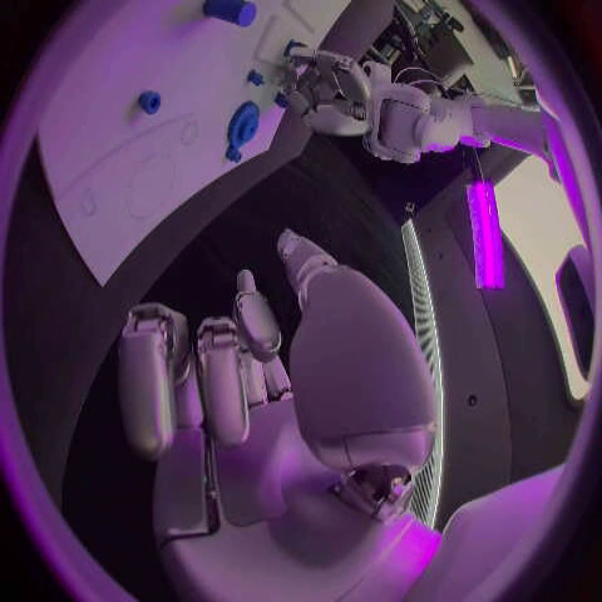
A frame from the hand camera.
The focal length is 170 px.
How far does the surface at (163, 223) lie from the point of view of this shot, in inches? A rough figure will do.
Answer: 7 inches.
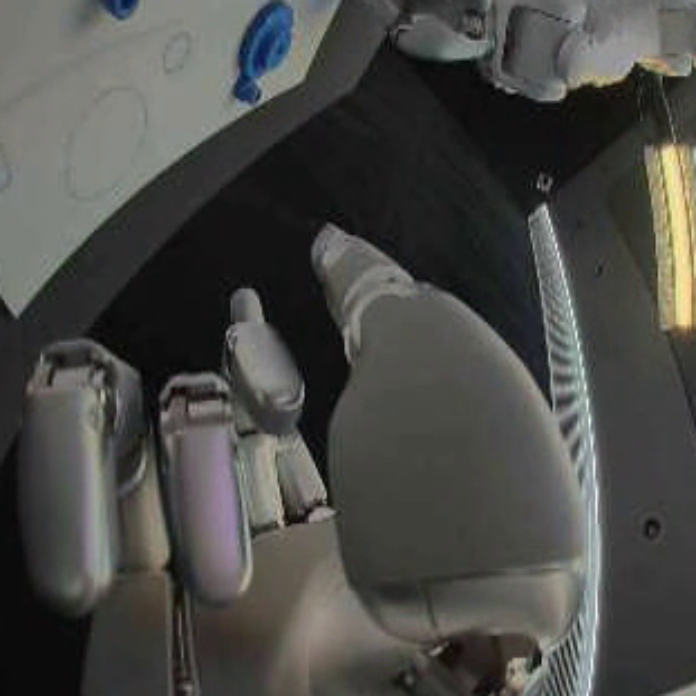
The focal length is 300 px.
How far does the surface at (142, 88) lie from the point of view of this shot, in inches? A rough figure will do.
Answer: 5 inches.
